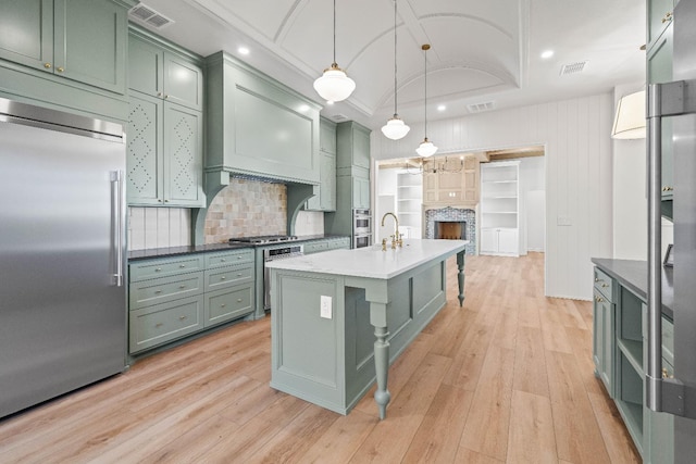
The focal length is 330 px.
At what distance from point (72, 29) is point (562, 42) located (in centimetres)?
418

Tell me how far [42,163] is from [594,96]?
6.01 metres

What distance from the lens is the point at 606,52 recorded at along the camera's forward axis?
136 inches

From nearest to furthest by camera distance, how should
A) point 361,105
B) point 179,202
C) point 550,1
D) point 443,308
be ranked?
1. point 550,1
2. point 179,202
3. point 443,308
4. point 361,105

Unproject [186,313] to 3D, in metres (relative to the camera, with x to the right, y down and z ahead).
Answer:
(-1.50, 0.76, 3.08)

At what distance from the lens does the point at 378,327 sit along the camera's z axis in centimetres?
192

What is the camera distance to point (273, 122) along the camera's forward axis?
4117 mm

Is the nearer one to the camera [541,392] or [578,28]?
[541,392]

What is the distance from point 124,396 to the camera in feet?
7.28

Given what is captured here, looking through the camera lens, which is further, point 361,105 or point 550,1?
point 361,105

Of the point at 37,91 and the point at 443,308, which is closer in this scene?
the point at 37,91

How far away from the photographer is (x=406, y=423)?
1.93 meters

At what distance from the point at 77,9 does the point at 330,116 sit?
3692 millimetres

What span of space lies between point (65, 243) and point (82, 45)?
1.43 m

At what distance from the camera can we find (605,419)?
1.94m

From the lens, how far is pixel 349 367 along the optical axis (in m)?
2.04

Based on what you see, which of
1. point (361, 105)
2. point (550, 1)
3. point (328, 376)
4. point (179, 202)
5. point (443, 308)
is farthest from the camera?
point (361, 105)

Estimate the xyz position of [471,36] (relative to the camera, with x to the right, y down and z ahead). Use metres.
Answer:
(1.49, -2.37, 4.00)

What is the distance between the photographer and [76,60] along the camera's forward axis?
2318mm

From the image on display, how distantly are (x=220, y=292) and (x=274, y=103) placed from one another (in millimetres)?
2375

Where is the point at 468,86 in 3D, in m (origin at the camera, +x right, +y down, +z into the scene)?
(1.70, -2.07, 4.69)

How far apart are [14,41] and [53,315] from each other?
5.63 ft

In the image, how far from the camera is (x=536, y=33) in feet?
10.2
